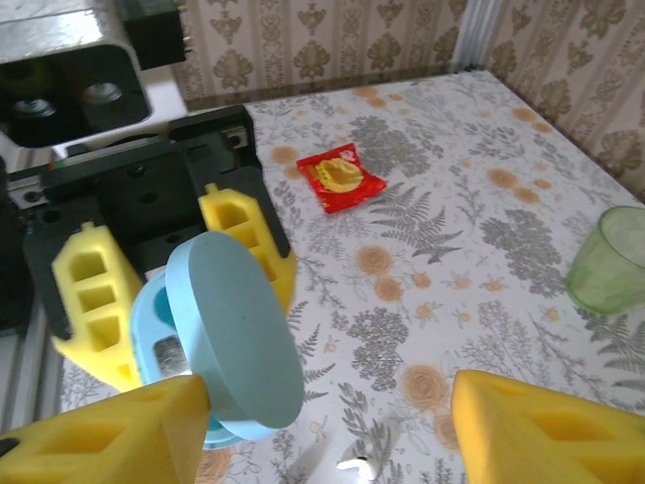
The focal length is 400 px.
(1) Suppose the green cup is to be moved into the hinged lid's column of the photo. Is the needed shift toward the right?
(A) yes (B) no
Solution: B
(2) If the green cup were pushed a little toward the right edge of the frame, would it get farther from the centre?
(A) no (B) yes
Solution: B
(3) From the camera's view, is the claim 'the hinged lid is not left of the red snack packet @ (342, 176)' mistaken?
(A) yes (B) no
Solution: A
